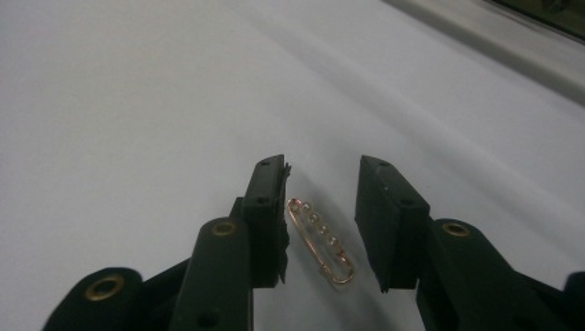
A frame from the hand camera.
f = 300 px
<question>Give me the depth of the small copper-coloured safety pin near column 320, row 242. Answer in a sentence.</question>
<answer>The photo places the small copper-coloured safety pin near column 320, row 242 at a depth of 11.7 cm.</answer>
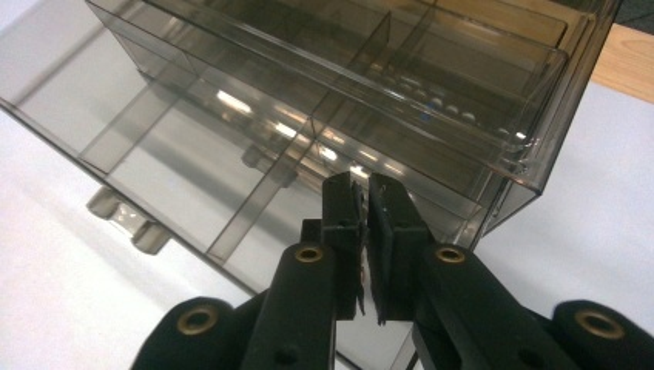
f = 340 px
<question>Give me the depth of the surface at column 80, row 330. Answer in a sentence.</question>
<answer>The photo places the surface at column 80, row 330 at a depth of 18.9 cm.</answer>
